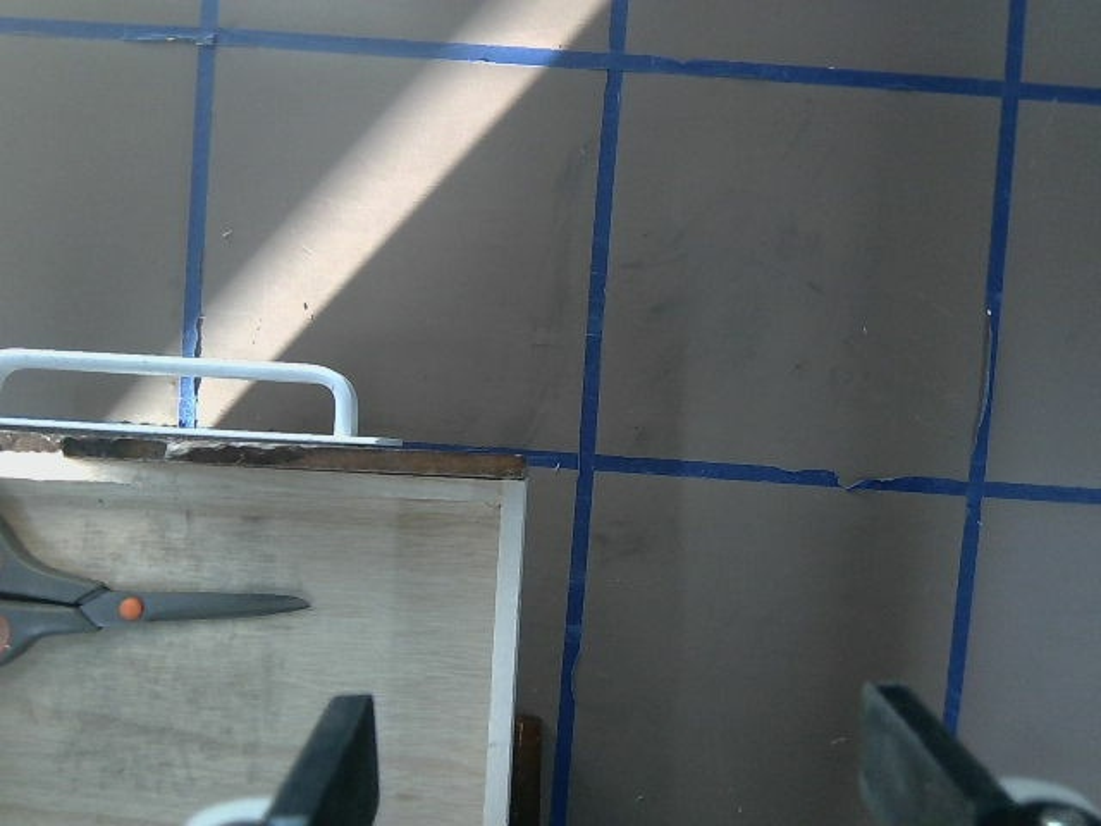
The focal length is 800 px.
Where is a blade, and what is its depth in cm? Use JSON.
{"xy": [112, 610], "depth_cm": 36.3}
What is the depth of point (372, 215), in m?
0.477
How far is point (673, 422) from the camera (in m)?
0.482
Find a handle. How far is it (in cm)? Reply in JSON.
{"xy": [12, 360], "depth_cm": 36.1}
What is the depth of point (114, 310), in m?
0.480
